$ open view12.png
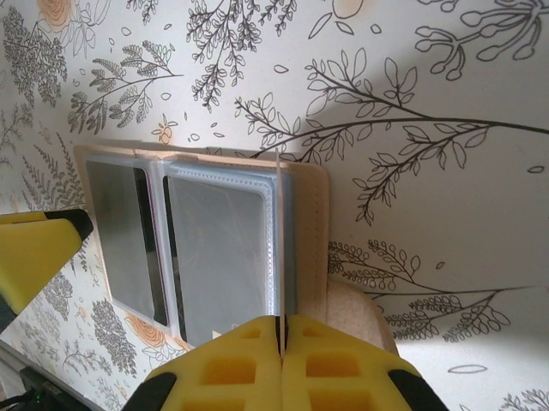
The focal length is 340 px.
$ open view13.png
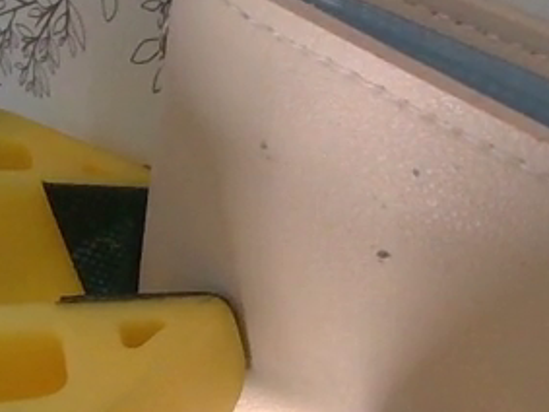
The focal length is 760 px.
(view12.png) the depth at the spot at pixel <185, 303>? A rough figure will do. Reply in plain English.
The camera sees the spot at pixel <185, 303> at a depth of 16 centimetres.
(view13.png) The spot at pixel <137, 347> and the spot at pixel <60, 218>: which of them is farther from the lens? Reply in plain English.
Measured from the camera, the farther of the spot at pixel <137, 347> and the spot at pixel <60, 218> is the spot at pixel <60, 218>.
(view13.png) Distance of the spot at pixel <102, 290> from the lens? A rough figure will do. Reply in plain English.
Judging by eye, the spot at pixel <102, 290> is 12 centimetres from the camera.
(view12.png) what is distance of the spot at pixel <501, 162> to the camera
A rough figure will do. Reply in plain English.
The spot at pixel <501, 162> is at a depth of 8 centimetres.
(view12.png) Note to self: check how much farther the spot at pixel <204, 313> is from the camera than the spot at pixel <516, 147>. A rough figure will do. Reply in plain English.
Relative to the camera, the spot at pixel <204, 313> is deeper than the spot at pixel <516, 147> by 8 centimetres.
